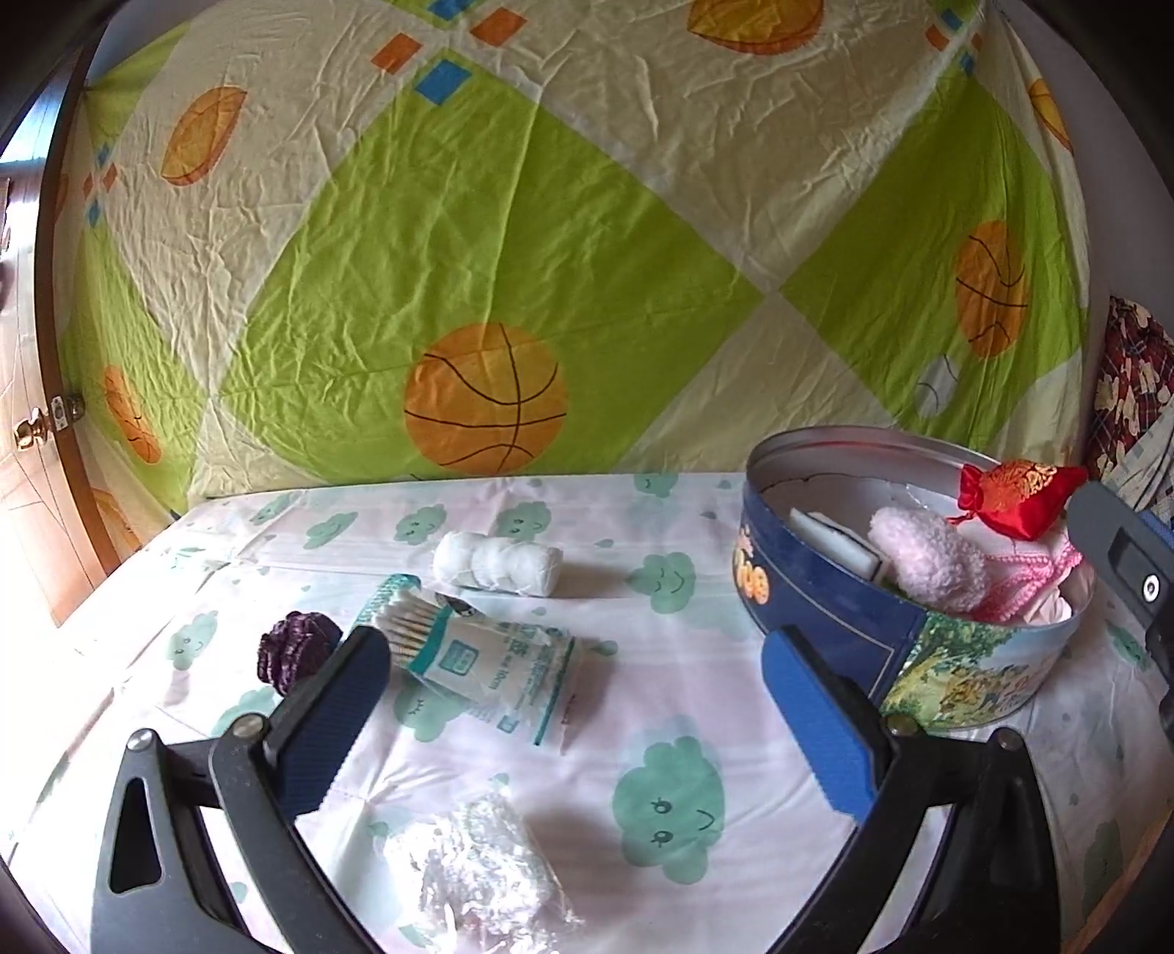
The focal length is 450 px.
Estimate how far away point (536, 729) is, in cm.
17.9
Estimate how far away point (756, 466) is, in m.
0.30
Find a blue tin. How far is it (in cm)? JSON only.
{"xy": [800, 472], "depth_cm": 35.2}
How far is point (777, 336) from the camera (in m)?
0.35
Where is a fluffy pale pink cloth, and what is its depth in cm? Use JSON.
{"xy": [939, 568], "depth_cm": 15.9}
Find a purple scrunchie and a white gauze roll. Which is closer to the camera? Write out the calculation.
Purple scrunchie: pixel (303, 641), depth ≈ 19.9 cm
White gauze roll: pixel (478, 561), depth ≈ 27.6 cm
Compare the depths: 19.9 < 27.6
Answer: purple scrunchie
